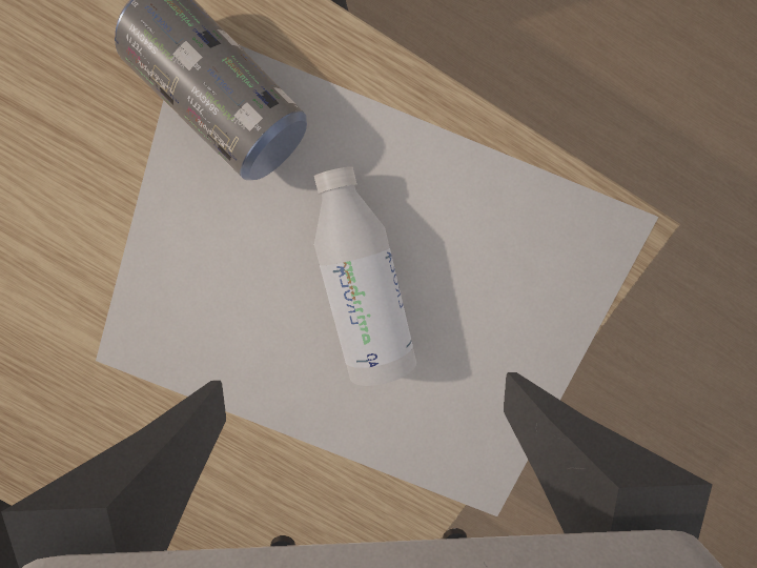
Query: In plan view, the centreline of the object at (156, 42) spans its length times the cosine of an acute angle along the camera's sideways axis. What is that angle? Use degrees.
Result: 45
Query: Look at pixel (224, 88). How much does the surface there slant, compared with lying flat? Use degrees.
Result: 13
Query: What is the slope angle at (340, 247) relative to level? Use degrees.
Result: 10
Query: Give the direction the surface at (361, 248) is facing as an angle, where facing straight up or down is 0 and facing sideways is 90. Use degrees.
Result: 20
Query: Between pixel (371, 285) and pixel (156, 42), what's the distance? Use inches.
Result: 8.2
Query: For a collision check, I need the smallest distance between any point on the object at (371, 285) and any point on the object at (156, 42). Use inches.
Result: 1.2
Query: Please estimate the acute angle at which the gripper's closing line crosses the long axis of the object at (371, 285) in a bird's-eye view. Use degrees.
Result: 77
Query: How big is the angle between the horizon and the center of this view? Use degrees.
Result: 78
